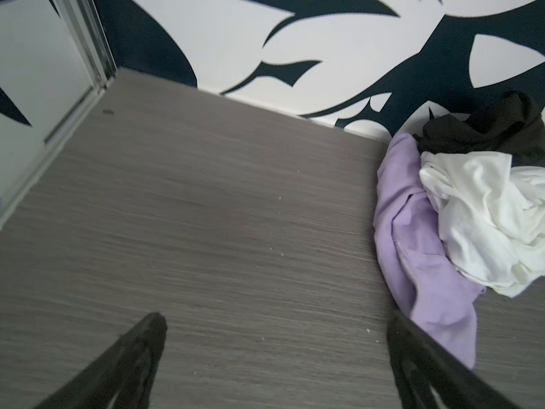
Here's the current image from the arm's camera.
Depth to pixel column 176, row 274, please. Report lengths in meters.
The depth is 0.242 meters.
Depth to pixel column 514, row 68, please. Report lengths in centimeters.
Somewhere near 34.2 centimeters.
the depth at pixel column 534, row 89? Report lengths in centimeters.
That's 36.5 centimeters.
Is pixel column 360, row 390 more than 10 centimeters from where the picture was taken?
Yes.
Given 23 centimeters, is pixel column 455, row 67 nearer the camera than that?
No.
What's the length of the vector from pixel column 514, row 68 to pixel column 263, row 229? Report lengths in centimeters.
It comes to 43.8 centimeters.
